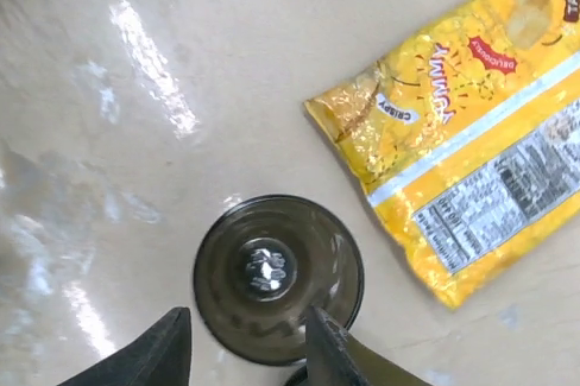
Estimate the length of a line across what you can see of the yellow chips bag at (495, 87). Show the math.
Actual size ≈ 15.8 cm
Endpoints: (447, 14), (577, 211)
Size in the image = √((577 − 447)² + (211 − 14)²) = 236 px
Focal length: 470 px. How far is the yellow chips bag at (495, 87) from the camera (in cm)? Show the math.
Distance = focal length × actual size ÷ size in the image = 470 × 15.8 ÷ 236 = 31.5 cm
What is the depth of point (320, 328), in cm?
12.4
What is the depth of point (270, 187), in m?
0.332
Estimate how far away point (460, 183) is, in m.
0.312
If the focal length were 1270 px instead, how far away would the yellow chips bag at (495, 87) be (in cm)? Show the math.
Distance = focal length × actual size ÷ size in the image = 1270 × 15.8 ÷ 236 = 85.0 cm
